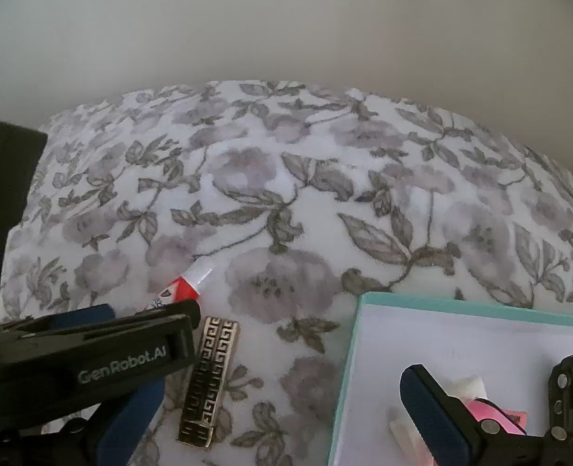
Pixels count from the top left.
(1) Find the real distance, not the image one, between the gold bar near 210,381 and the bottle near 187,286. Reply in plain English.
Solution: Roughly 6.3 centimetres.
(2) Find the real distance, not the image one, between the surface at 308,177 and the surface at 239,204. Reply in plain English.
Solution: Roughly 6.1 centimetres.
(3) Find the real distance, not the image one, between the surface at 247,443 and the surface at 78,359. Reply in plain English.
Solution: Roughly 11.7 centimetres.
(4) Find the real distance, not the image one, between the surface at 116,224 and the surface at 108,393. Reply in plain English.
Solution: Roughly 21.1 centimetres.
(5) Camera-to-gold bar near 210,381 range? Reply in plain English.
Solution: The camera is 15.1 centimetres from the gold bar near 210,381.
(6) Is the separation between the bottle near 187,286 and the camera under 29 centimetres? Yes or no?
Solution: Yes
